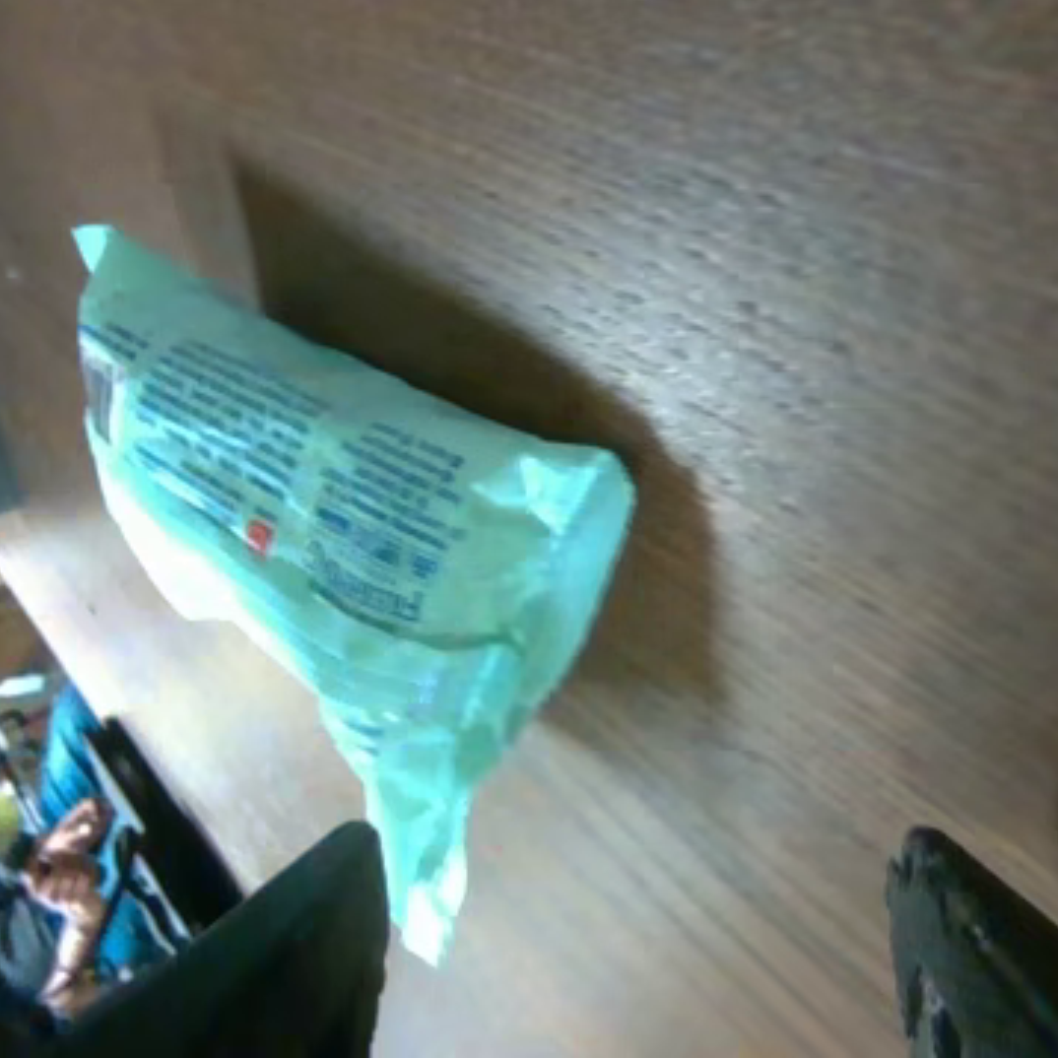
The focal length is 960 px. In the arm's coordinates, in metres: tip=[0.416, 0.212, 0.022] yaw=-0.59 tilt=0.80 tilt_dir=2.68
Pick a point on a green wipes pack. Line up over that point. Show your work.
Green wipes pack: at (344, 515)
Where the gripper would land: (820, 729)
Error right in the picture ≈ -0.060 m
Error up in the picture ≈ 0.014 m
Picture right, in the arm's axes = (cos(yaw), sin(yaw)) = (cos(-0.59), sin(-0.59)) = (0.831, -0.556)
Picture up, in the arm's axes = (-sin(yaw), cos(yaw)) = (0.556, 0.831)
Move = error right · picture right + error up · picture up = -0.060 · (0.831, -0.556) + 0.014 · (0.556, 0.831) = (-0.042, 0.045) m
New position = tip + move = (0.416, 0.212) + (-0.042, 0.045) = (0.374, 0.257) m
Distance to move = √((-0.042)² + 0.045²) = 0.062 m
Lined up already (within 0.02 m)? 0.062 ≥ 0.02, so no
